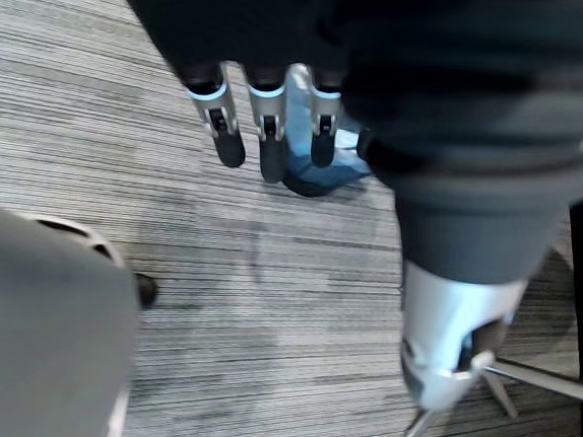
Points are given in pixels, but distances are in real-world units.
> If I drew a straight line from point (4,152) to point (407,304), how long would it be?
633mm.
> In this picture, how far from the camera is point (407,304)?
91mm.
> what is distance of point (4,152) to the camera
491mm.
> Is it more than 1000mm from the camera to point (355,301)? Write 1 for yes and 0 for no.
0
> Camera-to-point (568,310) range?
829mm.
> closest to cam between point (234,27) and point (148,412)?
Point (234,27).
